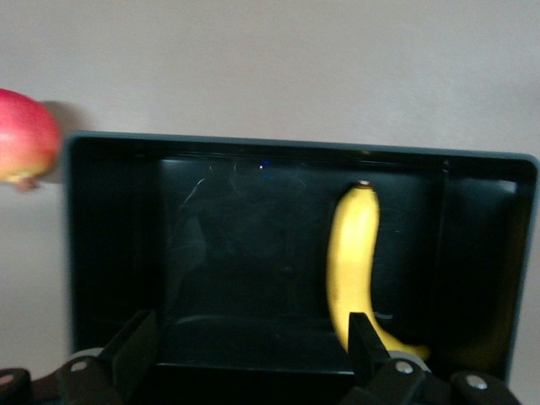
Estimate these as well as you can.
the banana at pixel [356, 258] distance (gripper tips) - 14.3cm.
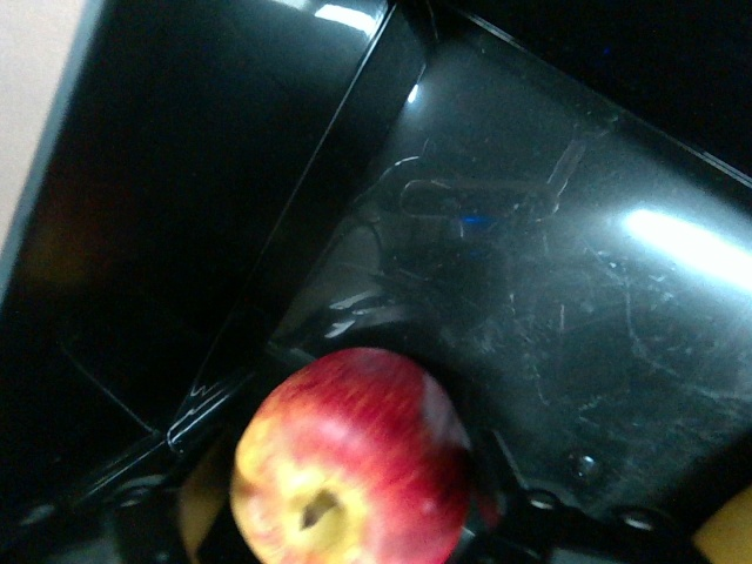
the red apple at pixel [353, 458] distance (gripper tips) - 4.7cm.
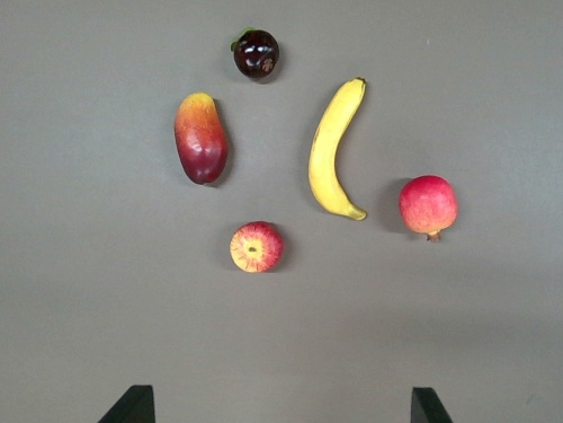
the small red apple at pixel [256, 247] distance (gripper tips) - 42.4cm.
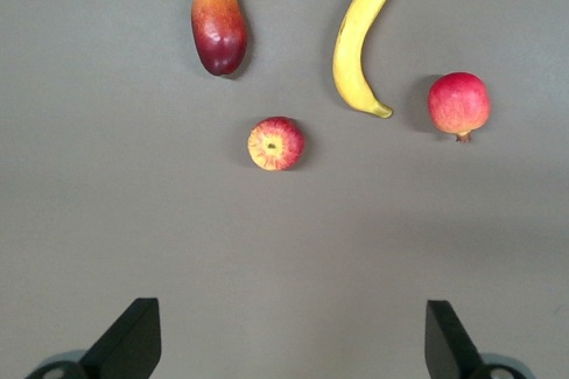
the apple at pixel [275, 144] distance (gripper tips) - 41.2cm.
